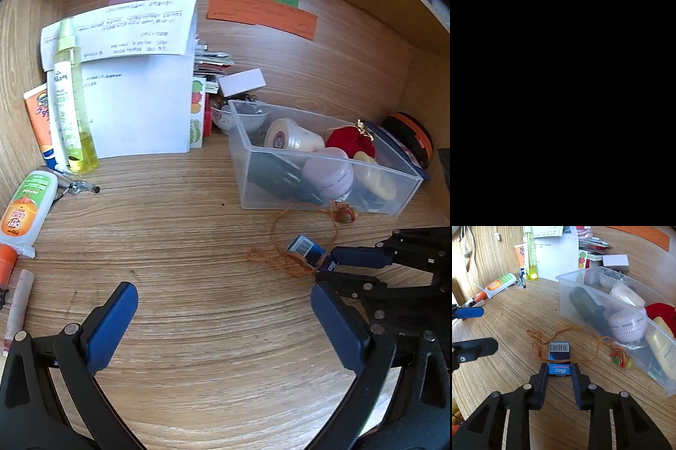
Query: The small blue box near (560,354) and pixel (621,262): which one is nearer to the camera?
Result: small blue box near (560,354)
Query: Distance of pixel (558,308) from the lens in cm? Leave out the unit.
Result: 20.9
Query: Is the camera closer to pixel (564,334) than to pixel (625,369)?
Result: no
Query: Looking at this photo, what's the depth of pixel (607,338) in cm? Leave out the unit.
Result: 14.8
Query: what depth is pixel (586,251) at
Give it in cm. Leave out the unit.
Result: 19.7
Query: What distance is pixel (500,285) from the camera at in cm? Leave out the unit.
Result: 25.5
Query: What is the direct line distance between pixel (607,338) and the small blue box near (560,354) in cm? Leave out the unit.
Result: 7.3
